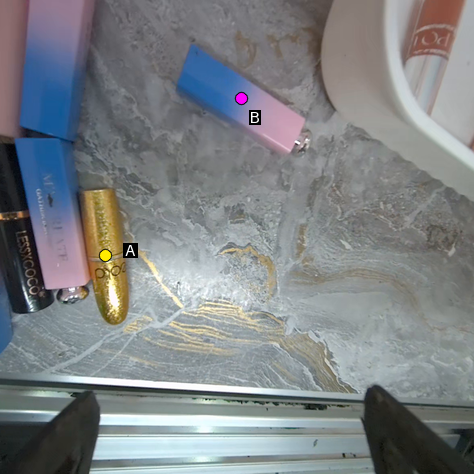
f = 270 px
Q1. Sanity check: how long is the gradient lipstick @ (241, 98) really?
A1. I'd say 7.8 centimeters.

